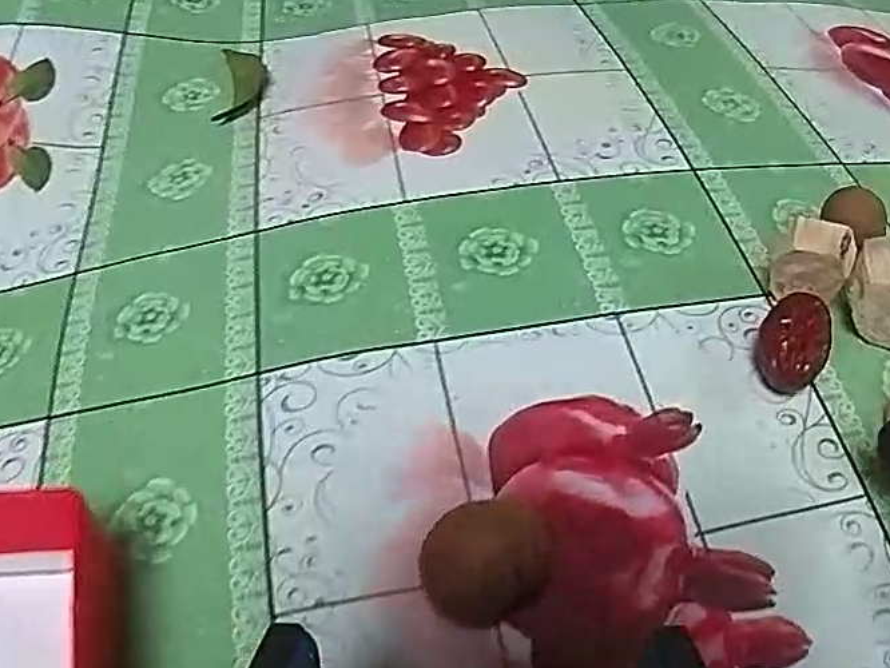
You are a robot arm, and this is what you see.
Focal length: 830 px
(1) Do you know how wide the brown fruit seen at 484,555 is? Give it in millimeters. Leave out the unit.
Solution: 26
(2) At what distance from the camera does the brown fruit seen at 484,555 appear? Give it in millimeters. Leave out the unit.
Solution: 152
